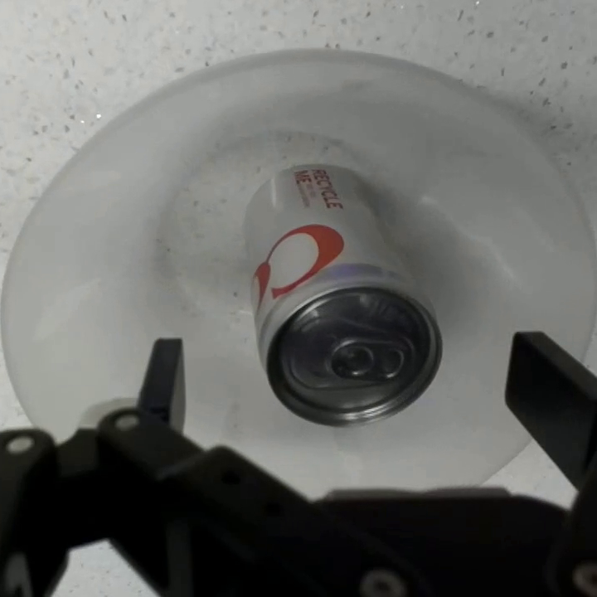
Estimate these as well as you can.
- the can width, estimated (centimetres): 4.8
